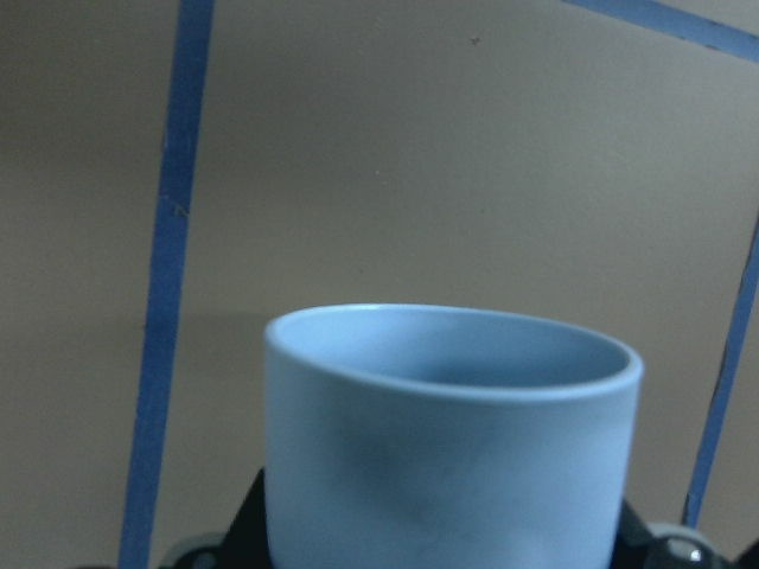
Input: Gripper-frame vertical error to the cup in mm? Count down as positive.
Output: -38
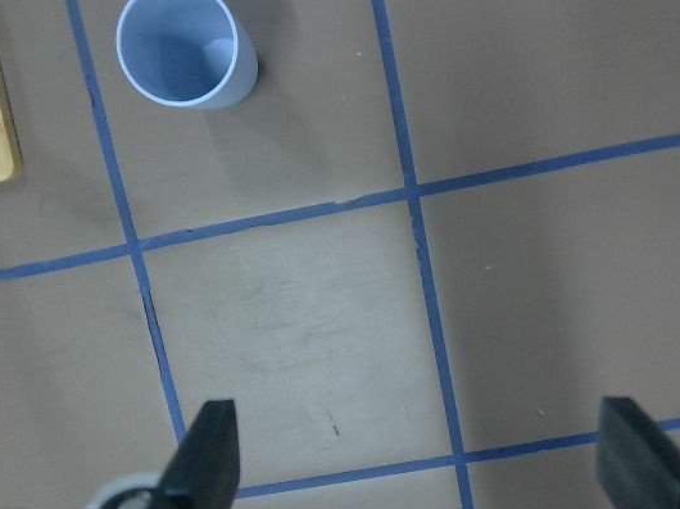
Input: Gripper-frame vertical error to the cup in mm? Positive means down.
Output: -134
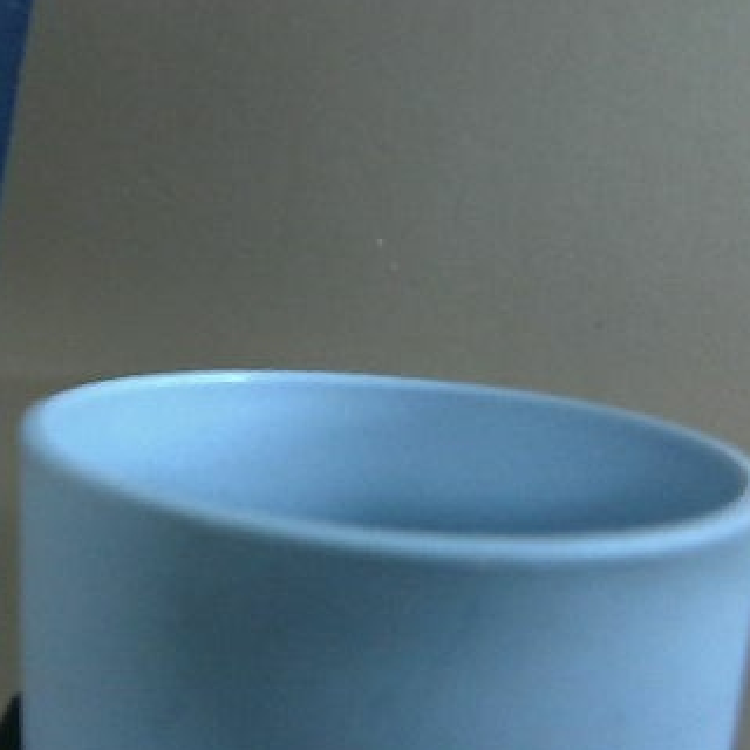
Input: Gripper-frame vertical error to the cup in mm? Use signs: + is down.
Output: -35
